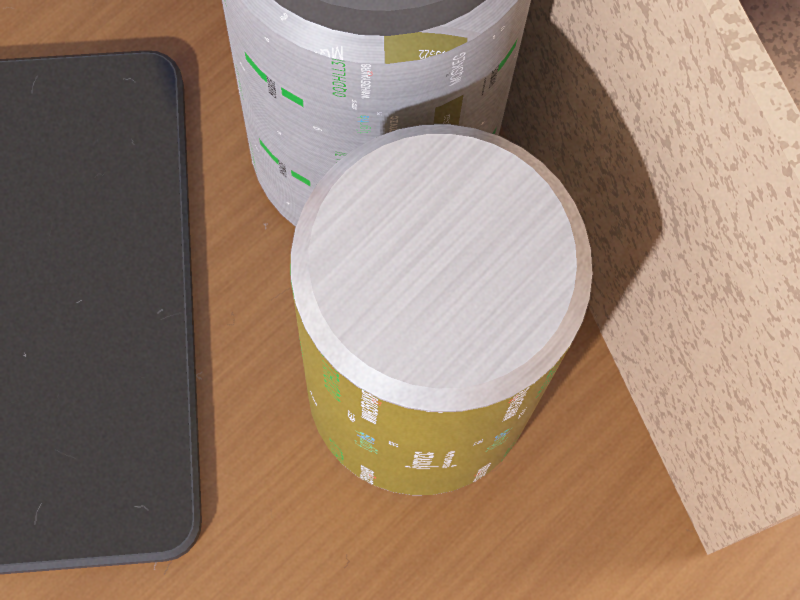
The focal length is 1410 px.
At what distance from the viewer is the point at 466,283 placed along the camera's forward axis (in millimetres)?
302

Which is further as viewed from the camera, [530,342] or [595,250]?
[595,250]

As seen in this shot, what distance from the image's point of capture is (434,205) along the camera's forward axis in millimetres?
307

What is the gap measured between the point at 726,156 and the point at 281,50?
100 millimetres

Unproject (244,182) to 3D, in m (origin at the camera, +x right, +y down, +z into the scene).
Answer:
(-0.048, -0.037, 0.437)

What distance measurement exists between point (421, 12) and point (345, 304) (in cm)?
6.3

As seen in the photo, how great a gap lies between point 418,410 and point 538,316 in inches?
1.28

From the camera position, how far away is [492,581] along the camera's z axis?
1.326ft

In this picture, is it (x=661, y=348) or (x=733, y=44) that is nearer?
(x=733, y=44)

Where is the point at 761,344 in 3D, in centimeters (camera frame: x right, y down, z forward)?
(7.9, 1.0, 30.7)

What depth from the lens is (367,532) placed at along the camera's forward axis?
0.407 metres

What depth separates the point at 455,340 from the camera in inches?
11.73

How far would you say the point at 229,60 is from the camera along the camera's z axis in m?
0.449

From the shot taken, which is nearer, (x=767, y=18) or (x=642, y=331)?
(x=642, y=331)

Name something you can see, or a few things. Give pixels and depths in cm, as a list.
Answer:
- can [435,302]: 30.0 cm

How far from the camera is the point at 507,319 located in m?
0.300

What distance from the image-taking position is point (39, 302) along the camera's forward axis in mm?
416

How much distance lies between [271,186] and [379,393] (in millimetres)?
132
